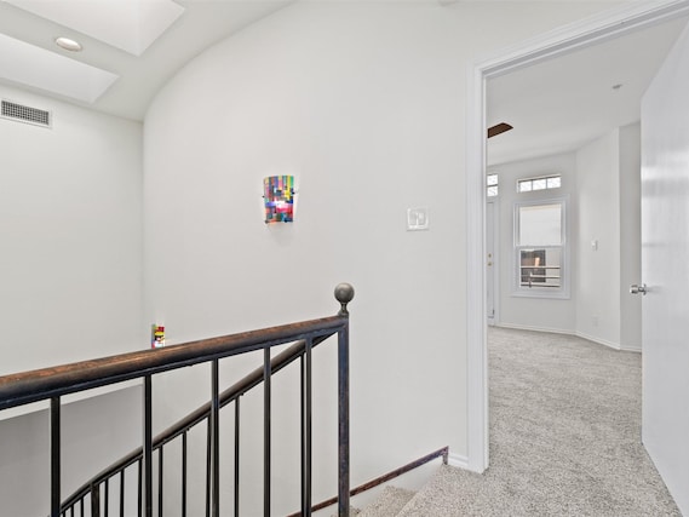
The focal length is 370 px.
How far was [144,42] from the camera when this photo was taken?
2980mm

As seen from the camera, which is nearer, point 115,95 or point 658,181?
point 658,181

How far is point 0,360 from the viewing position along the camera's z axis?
329 cm

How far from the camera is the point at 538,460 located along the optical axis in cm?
188

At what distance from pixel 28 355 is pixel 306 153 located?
3.29m

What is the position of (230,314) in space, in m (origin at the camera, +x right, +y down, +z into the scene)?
(-0.90, 0.44, 2.93)

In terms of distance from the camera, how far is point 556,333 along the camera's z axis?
5300 mm

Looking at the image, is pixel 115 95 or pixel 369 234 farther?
pixel 115 95

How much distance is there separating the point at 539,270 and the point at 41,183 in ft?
20.2

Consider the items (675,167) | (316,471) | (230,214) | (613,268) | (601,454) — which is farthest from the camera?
(613,268)

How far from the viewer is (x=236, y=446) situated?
1.15 metres

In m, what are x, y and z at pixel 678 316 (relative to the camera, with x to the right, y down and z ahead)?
(1.38, 0.24, 1.57)

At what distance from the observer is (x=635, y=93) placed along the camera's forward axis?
353 centimetres

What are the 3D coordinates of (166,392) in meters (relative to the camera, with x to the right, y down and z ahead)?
(-1.72, 1.30, 3.59)

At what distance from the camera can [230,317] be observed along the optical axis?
2930mm

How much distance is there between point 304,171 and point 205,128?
132 cm

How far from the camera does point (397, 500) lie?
174 cm

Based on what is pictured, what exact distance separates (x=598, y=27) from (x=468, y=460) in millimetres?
1920

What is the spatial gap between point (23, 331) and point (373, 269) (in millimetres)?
3445

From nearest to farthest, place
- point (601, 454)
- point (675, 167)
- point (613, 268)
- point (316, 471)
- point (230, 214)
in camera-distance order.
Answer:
point (675, 167) < point (601, 454) < point (316, 471) < point (230, 214) < point (613, 268)

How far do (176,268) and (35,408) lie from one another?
6.24ft

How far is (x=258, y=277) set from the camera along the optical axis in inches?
107

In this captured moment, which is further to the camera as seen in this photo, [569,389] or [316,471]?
[569,389]
